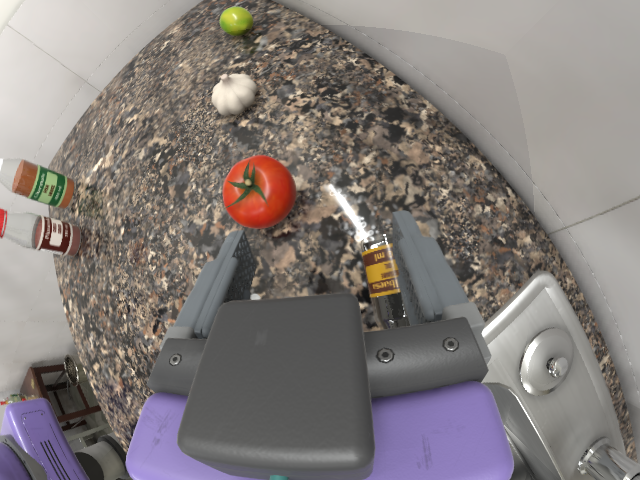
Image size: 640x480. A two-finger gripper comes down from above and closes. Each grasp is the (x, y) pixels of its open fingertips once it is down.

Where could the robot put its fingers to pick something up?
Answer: [[219, 80], [250, 110]]

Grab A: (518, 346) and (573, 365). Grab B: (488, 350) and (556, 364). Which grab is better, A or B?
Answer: A

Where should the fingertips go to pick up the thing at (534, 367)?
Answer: [[514, 355], [572, 367]]

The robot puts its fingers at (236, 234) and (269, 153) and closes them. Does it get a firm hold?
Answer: Yes

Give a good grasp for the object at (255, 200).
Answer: [[233, 232], [291, 158]]

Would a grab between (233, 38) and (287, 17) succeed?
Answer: No

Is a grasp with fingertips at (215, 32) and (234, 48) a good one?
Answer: No

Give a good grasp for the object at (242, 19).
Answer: [[218, 29], [259, 24]]

